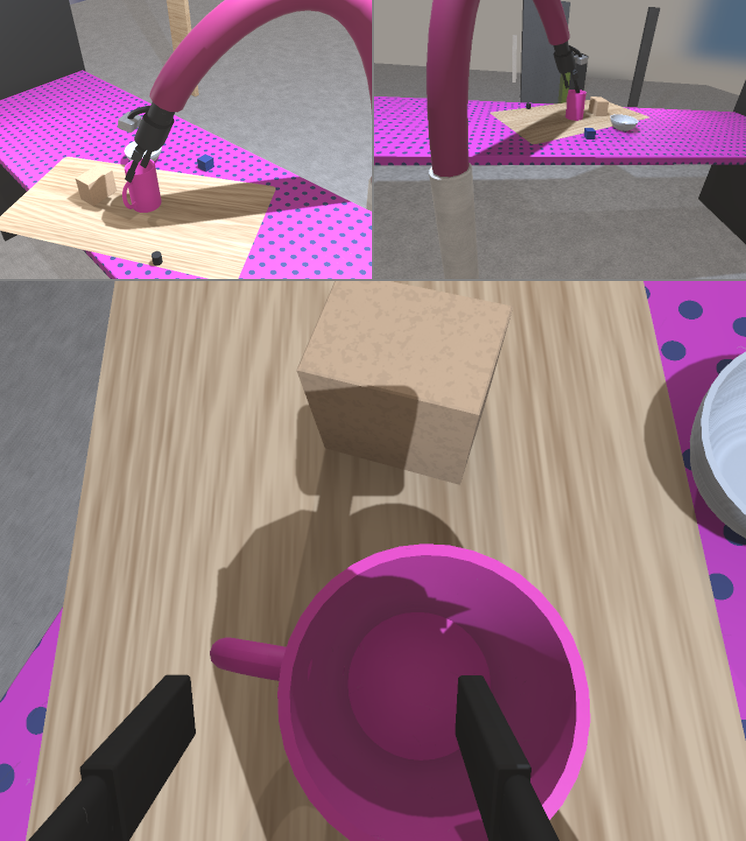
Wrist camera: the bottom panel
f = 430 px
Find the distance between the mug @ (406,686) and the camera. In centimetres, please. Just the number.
20.5
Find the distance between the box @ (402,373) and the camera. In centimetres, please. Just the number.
17.6
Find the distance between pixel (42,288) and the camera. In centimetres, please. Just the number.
110.3
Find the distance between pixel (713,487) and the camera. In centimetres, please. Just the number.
18.5
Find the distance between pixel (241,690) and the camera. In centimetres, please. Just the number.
21.4
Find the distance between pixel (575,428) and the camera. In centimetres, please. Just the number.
23.6
